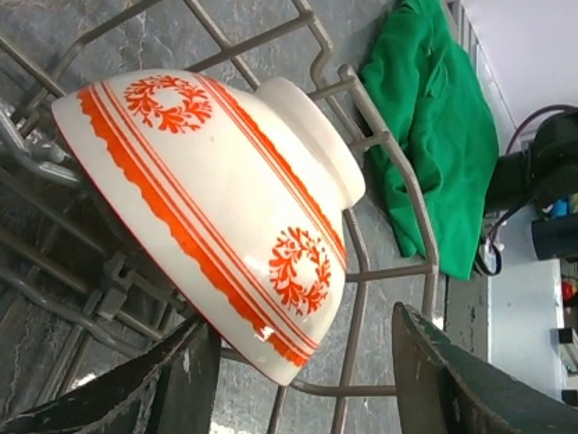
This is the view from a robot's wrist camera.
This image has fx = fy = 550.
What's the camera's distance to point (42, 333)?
18.6cm
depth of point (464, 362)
9.9cm
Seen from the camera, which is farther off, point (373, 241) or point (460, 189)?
point (460, 189)
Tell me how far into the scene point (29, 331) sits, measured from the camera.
18.2cm
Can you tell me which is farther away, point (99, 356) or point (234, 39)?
point (234, 39)
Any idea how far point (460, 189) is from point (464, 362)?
45.4cm
